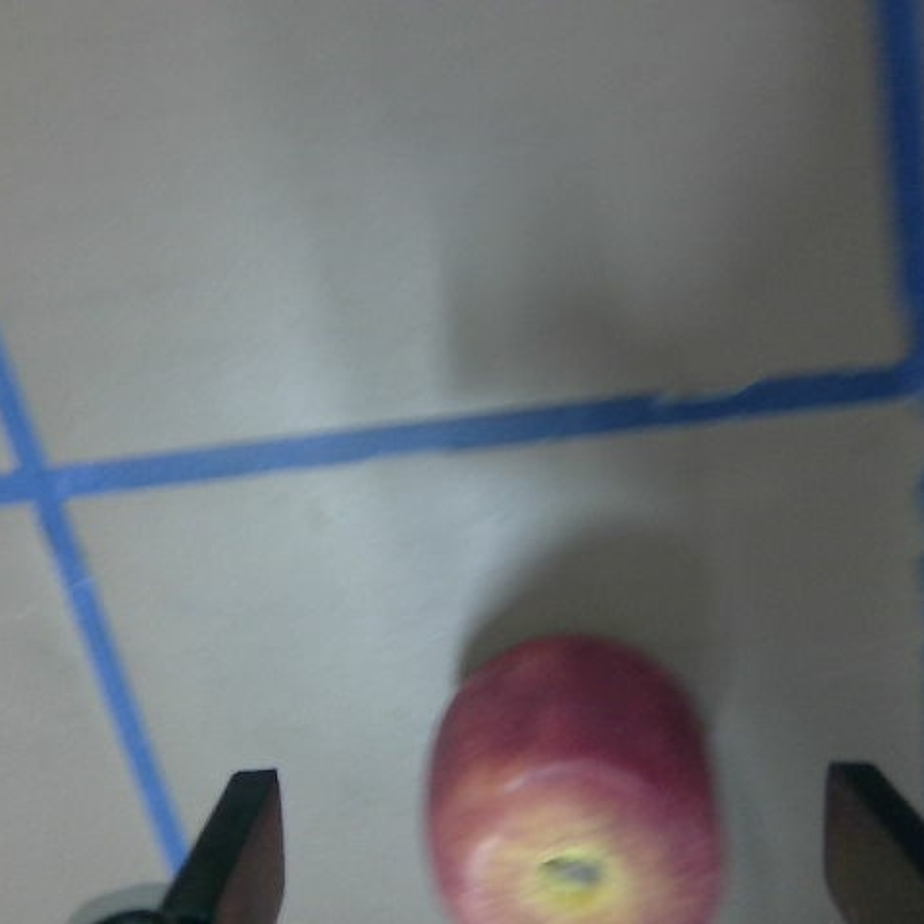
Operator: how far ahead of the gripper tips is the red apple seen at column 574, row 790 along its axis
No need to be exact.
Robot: 3 centimetres
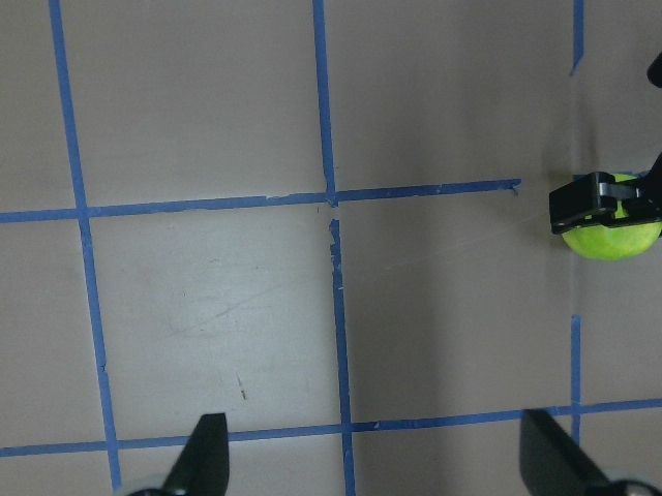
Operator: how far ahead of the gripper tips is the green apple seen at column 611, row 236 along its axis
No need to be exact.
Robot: 26 centimetres
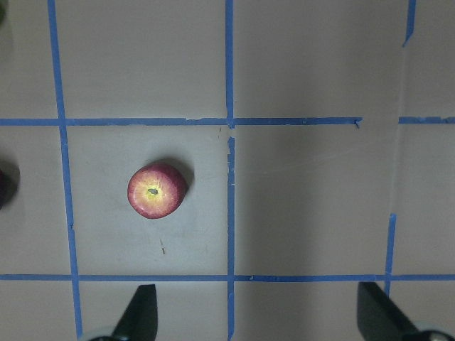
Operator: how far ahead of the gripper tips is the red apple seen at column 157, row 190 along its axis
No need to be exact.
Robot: 26 centimetres
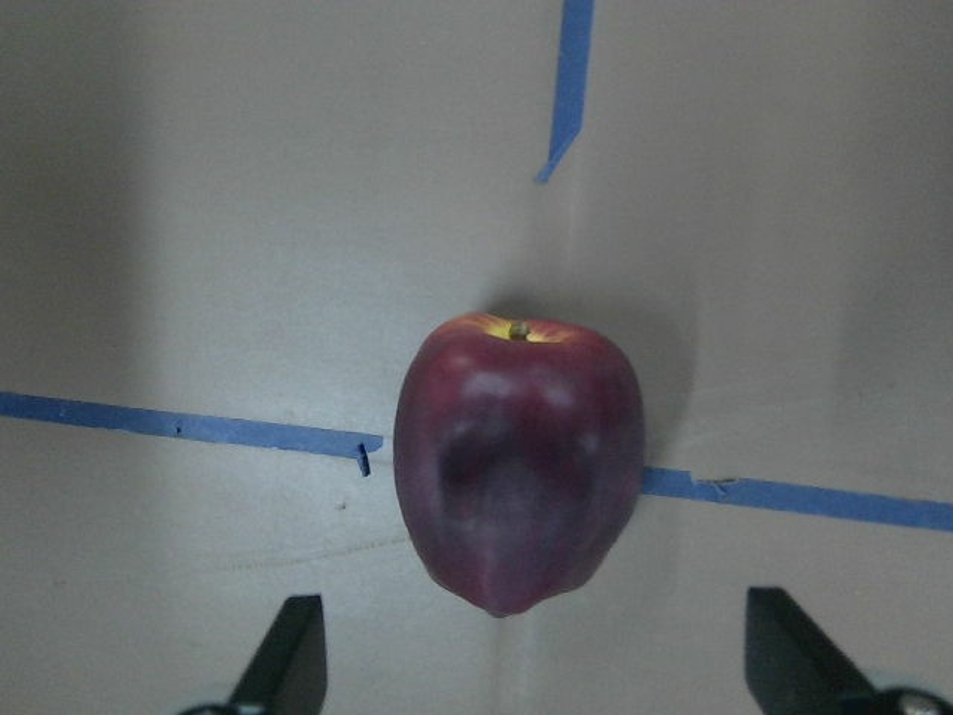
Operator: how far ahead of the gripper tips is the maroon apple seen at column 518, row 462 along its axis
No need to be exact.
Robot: 3 centimetres
